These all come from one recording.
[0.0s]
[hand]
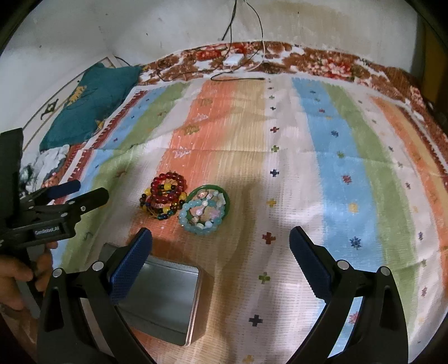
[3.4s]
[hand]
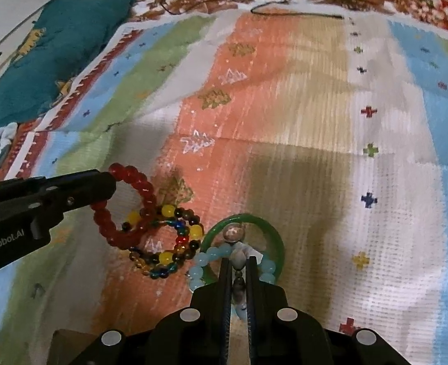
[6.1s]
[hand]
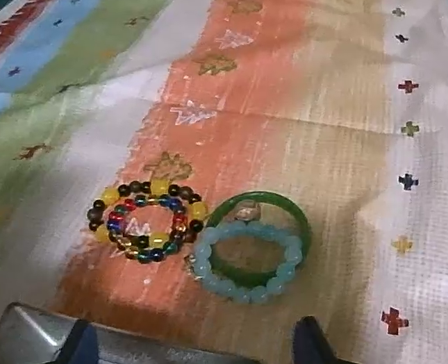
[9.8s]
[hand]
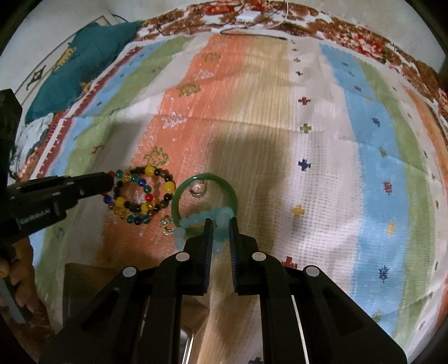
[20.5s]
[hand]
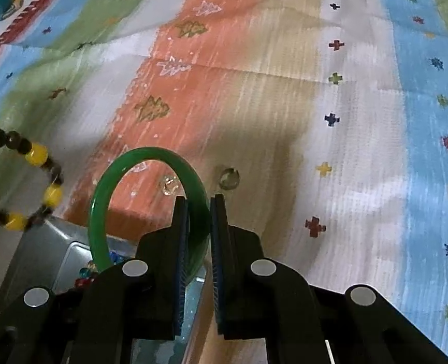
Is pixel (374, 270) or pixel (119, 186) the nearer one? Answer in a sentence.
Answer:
In the depth comparison of pixel (374, 270) and pixel (119, 186), the closer one is pixel (374, 270).
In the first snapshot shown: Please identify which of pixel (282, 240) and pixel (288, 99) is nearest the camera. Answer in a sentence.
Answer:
Between pixel (288, 99) and pixel (282, 240), the nearer to the camera turns out to be pixel (282, 240).
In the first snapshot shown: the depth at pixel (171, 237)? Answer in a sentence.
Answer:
Seen from the camera, pixel (171, 237) lies at a depth of 0.247 meters.
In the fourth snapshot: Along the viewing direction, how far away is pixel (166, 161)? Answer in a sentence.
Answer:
The camera is separated from pixel (166, 161) by 0.215 meters.
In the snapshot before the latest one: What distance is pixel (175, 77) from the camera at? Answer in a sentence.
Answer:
The distance from the camera to pixel (175, 77) is 0.296 meters.
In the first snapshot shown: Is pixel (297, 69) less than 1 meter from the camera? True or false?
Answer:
true
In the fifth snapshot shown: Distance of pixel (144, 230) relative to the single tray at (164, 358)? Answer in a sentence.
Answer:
Between the single tray at (164, 358) and pixel (144, 230), the distance is 0.112 meters.
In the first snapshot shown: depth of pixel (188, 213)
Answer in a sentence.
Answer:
The camera sees pixel (188, 213) at a depth of 0.263 meters.
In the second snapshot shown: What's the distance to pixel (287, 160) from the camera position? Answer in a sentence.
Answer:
The camera sees pixel (287, 160) at a depth of 0.247 meters.
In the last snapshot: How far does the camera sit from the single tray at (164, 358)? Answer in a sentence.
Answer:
The distance from the camera to the single tray at (164, 358) is 0.219 meters.
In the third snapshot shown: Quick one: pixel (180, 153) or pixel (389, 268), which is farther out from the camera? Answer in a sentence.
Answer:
Given pixel (389, 268) and pixel (180, 153), the farther one from the lens is pixel (180, 153).
